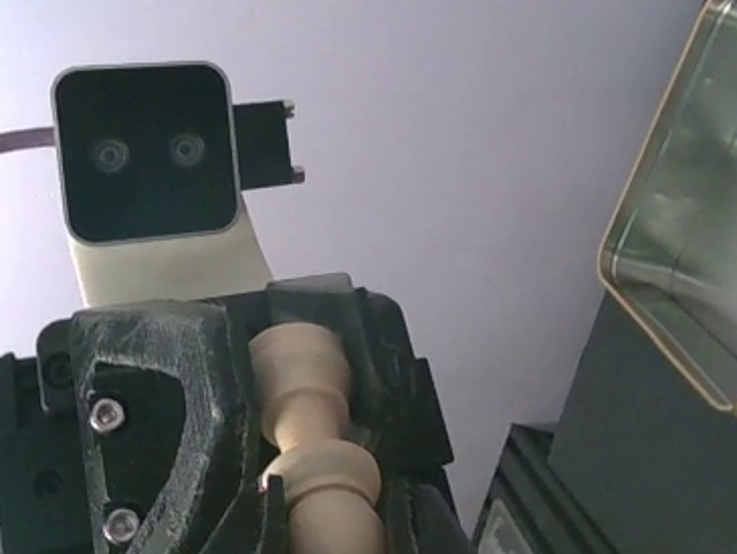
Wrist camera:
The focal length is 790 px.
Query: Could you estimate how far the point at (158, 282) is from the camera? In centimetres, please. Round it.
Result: About 19 centimetres.
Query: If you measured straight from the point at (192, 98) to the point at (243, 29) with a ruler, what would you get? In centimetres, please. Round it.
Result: roughly 46 centimetres
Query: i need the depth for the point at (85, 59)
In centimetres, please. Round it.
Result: It's 61 centimetres away.
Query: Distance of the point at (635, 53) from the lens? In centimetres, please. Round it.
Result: The depth is 65 centimetres.
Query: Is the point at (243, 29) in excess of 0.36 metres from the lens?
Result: yep
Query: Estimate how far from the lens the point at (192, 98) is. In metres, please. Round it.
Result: It's roughly 0.19 metres from the lens.
